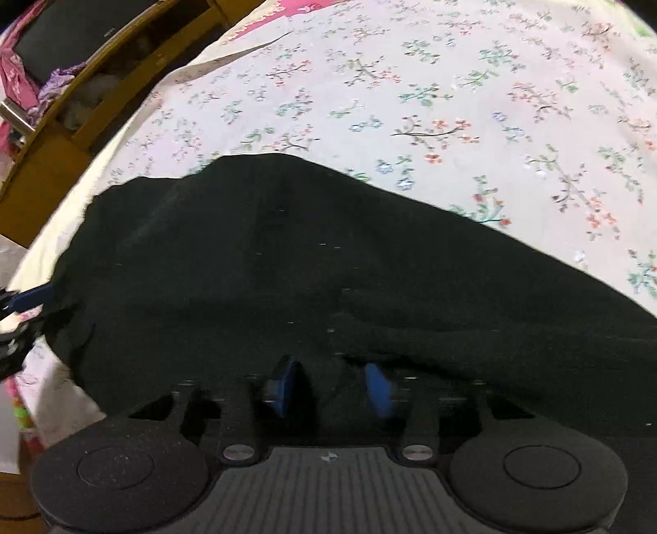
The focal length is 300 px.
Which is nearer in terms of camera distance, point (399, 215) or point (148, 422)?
point (148, 422)

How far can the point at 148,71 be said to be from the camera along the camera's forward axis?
0.60m

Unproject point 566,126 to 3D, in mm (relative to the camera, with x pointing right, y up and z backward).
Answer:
(181, 127, -157)

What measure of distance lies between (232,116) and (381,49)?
0.581 ft

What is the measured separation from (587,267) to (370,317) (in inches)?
5.24

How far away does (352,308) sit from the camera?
0.452 feet

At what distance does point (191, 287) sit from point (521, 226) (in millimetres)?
198

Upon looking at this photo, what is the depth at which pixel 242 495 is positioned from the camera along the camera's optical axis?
4.3 cm

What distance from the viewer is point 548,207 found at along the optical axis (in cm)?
14.8

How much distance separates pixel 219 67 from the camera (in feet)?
1.18

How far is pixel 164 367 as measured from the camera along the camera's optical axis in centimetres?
16.5

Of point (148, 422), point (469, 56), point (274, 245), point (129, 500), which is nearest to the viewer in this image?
point (129, 500)

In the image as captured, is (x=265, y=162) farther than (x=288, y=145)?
No

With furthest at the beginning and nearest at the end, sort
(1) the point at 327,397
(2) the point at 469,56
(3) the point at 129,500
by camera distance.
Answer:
1. (2) the point at 469,56
2. (1) the point at 327,397
3. (3) the point at 129,500

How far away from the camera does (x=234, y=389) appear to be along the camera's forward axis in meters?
0.09

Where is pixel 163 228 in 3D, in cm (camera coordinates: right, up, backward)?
(-11.7, 4.4, -18.8)

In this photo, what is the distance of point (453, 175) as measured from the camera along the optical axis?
0.574ft

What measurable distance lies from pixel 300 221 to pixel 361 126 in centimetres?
11.0

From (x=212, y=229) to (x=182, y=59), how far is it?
91.9 cm

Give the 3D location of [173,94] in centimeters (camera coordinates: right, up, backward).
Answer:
(-25.5, 31.9, -37.2)

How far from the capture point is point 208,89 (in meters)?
0.34

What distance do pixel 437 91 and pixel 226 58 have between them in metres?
0.36

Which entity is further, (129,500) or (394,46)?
(394,46)
